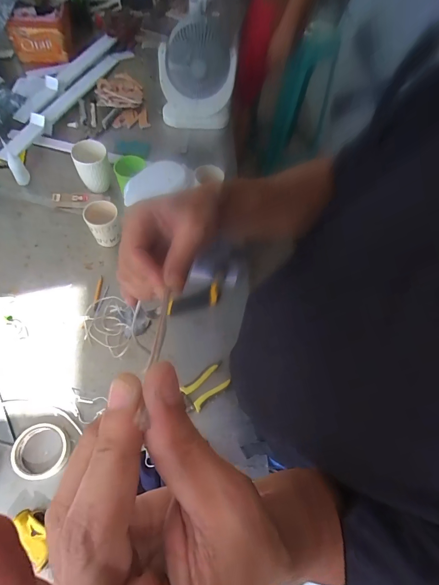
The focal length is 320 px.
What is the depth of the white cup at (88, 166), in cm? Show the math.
Edge pixels: (86, 139), (97, 193)
True span ≈ 13.8 cm
Apparent span = √((97 − 86)² + (193 − 139)²) = 55 px
Depth = focal length × true span ÷ apparent span = 320 × 13.8 ÷ 55 = 80.3 cm
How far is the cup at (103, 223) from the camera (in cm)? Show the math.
Edge pixels: (103, 199), (103, 247)
True span ≈ 11.0 cm
Apparent span = 247 − 199 = 48 px
Depth = focal length × true span ÷ apparent span = 320 × 11.0 ÷ 48 = 73.3 cm
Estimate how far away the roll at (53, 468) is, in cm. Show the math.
Edge pixels: (10, 450), (70, 450)
True span ≈ 10.5 cm
Apparent span = 70 − 10 = 60 px
Depth = focal length × true span ÷ apparent span = 320 × 10.5 ÷ 60 = 56.0 cm
